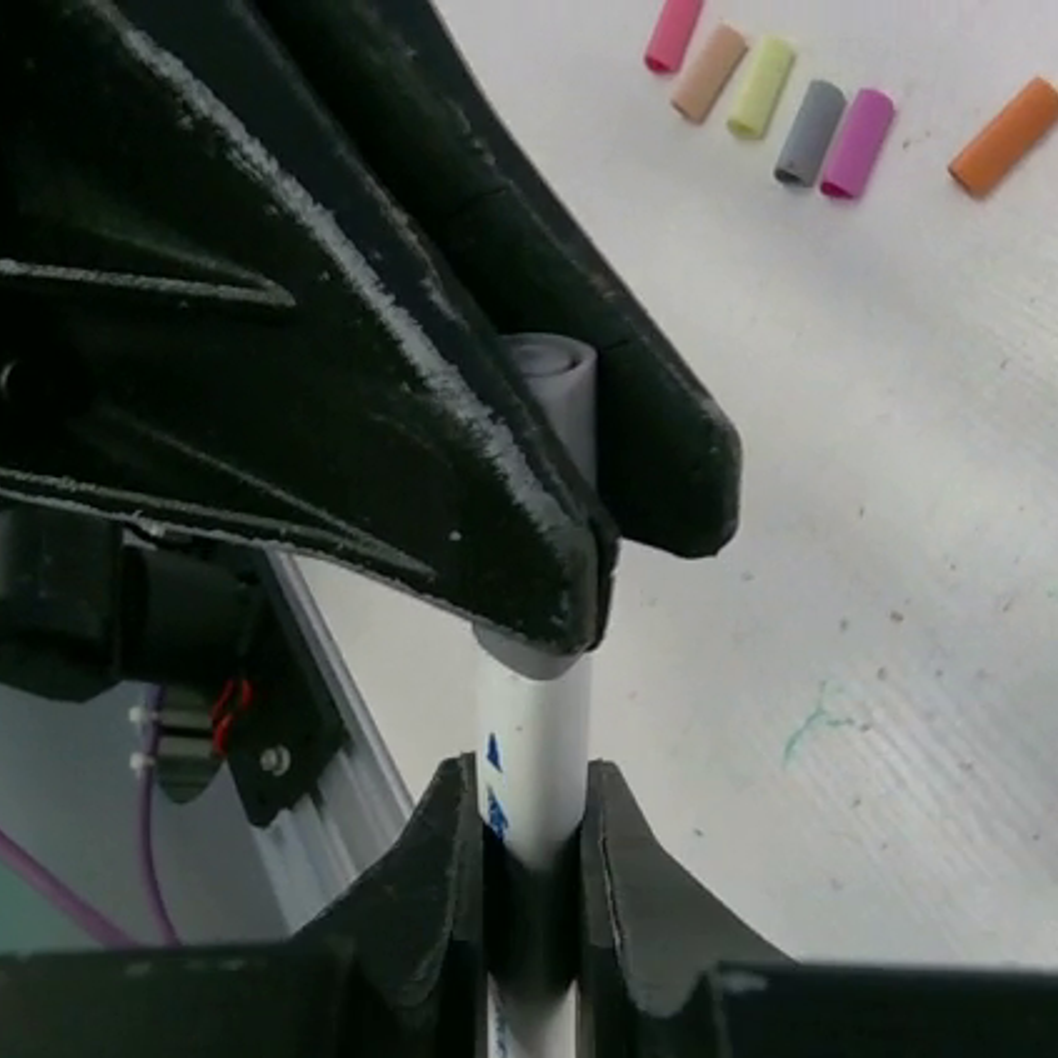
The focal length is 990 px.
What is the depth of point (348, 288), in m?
0.08
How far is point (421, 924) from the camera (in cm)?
8.4
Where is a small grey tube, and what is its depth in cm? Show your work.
Pixel: (819, 113)
Edge pixels: (790, 185), (832, 83)
Span in pixels = sqrt((832 - 790)**2 + (185 - 83)**2) = 110 px
Actual span ~ 3.4 cm
Distance = focal length * actual span / span in pixels = 990 * 3.4 / 110 = 30.6 cm
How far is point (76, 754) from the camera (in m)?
0.61
